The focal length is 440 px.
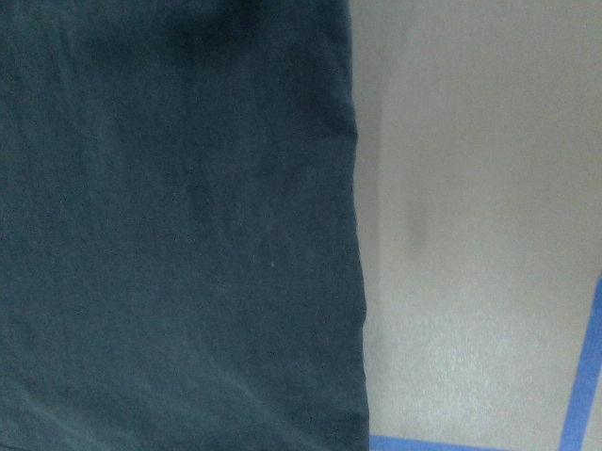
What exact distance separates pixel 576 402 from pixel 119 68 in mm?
256

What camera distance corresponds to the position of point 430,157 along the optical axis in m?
0.183

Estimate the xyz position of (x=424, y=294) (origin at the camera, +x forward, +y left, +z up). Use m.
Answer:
(0.200, -0.057, -0.032)

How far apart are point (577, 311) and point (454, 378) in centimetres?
6.3

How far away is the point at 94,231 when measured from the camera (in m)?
0.213

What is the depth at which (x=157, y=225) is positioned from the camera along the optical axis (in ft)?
0.675

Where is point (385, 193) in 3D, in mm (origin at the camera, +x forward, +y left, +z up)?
(190, -37, 14)

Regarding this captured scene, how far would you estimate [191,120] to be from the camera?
0.623 feet

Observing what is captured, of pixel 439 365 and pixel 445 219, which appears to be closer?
pixel 445 219

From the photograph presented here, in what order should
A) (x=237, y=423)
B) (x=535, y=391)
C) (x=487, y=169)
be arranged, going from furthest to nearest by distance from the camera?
1. (x=237, y=423)
2. (x=535, y=391)
3. (x=487, y=169)

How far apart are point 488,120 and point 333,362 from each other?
12.9cm

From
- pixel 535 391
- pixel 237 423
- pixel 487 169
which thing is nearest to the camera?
pixel 487 169

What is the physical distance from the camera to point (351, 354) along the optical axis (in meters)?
0.209

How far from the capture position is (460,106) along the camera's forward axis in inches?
6.92

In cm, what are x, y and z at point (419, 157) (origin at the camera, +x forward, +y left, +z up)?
(18.4, -5.0, 2.9)

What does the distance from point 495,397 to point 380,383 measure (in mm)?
55

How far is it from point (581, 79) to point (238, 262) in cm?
16.0

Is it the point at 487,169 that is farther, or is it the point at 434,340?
the point at 434,340

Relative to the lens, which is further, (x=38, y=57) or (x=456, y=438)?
(x=456, y=438)

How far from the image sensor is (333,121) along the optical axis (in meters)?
0.180

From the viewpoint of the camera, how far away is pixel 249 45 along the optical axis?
178 millimetres

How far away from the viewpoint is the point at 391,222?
19.3 cm

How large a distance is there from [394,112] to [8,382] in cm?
25.6
